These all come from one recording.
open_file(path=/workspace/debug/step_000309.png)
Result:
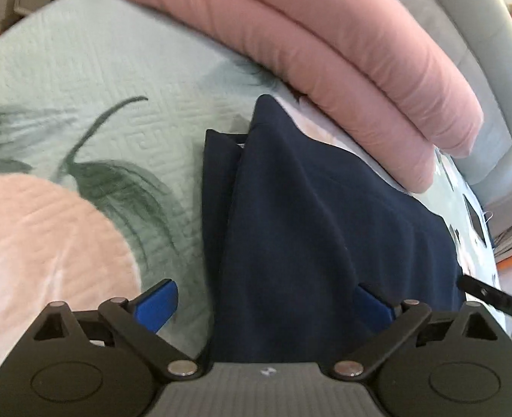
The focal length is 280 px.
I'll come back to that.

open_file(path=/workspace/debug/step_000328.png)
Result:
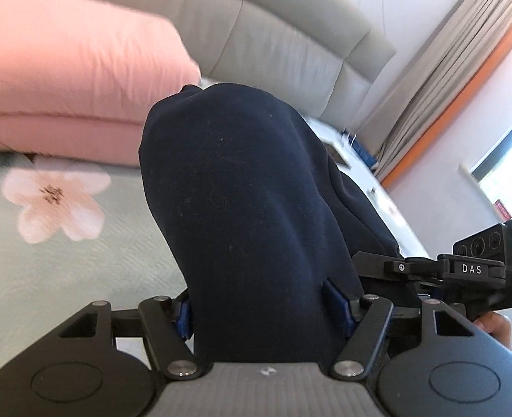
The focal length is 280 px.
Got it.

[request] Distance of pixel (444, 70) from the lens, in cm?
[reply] about 138.0 cm
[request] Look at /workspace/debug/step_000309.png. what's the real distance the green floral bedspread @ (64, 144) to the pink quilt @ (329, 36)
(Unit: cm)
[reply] about 29.9 cm
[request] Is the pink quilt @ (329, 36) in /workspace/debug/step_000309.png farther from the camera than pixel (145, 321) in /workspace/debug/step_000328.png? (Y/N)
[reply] Y
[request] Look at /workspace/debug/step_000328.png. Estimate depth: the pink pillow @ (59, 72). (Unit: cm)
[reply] about 28.6 cm
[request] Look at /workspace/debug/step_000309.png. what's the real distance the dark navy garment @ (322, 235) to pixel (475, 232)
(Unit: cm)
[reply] about 109.4 cm
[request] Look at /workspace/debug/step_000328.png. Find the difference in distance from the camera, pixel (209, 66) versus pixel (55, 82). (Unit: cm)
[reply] about 63.8 cm
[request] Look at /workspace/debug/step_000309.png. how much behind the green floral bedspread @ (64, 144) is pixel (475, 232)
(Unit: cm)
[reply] about 74.6 cm
